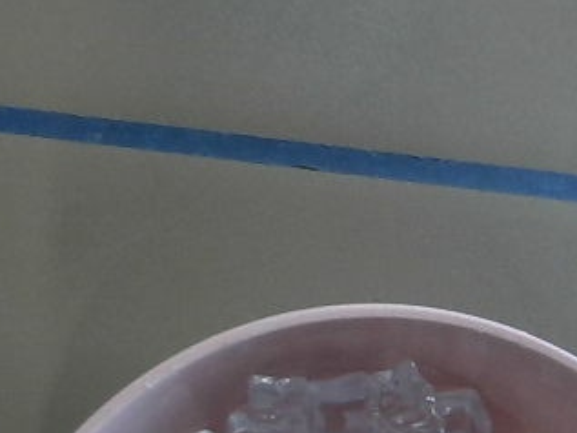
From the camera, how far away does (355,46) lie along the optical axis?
319 millimetres

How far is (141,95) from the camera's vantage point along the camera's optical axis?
0.315 m

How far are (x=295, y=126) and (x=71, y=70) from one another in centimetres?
8.6

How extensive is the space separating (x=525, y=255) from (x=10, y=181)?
0.190 meters

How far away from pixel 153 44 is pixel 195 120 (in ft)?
0.109

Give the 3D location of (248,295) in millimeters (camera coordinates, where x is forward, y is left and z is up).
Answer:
(304, 15, -29)

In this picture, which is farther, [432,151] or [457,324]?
[432,151]

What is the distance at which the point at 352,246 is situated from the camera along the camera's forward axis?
1.008 feet

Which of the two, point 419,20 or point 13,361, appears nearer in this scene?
point 13,361

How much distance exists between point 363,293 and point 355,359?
61mm

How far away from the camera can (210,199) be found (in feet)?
1.015

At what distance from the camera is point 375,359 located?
0.245 meters

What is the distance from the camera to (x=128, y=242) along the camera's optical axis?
306mm

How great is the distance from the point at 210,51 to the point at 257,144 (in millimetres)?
39

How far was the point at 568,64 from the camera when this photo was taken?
1.046 feet

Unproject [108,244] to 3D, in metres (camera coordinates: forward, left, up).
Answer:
(0.306, 0.066, -0.010)

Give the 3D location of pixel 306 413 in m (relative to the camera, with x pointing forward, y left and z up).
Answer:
(0.253, -0.006, -0.060)

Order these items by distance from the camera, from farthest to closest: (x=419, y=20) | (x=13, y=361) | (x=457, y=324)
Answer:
(x=419, y=20), (x=13, y=361), (x=457, y=324)

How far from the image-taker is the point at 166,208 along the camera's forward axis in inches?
12.15

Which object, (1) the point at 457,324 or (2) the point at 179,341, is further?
(2) the point at 179,341

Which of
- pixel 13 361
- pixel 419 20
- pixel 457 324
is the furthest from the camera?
pixel 419 20

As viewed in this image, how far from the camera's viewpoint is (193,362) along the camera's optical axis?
0.204m
